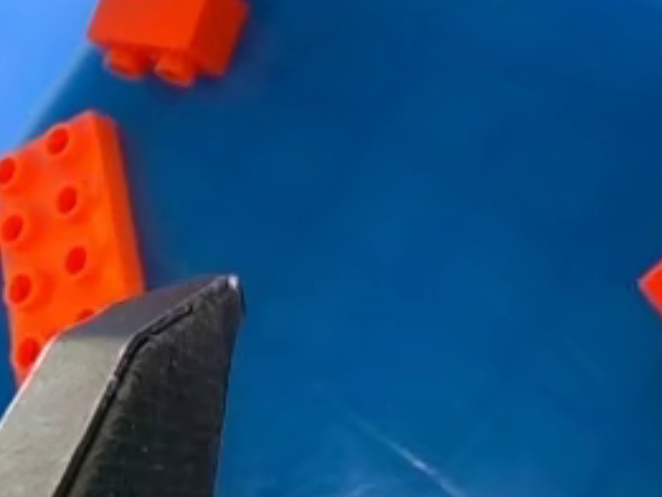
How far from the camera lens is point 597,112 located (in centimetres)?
18.1

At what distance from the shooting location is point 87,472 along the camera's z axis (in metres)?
0.07

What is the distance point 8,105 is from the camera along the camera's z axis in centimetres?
24.4

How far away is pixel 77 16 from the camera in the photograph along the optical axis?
24.9cm

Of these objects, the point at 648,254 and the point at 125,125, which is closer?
the point at 648,254

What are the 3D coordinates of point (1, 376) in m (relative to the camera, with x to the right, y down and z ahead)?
(-0.072, 0.028, 0.226)

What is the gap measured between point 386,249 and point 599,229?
4.1 cm

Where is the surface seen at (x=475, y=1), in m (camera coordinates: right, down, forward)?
(0.029, -0.050, 0.200)

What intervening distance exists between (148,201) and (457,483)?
94 millimetres

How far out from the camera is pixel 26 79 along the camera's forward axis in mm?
245

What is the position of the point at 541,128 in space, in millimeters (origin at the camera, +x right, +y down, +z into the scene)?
(40, -23, 185)

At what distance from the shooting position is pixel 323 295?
19.6 cm

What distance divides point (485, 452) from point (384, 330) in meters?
0.03

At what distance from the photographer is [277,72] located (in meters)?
0.22

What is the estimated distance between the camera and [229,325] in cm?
9.8

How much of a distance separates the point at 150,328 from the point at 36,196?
0.506ft

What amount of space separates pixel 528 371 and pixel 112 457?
0.11 metres

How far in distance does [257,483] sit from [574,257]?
0.07 meters

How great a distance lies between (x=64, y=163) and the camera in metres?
0.23
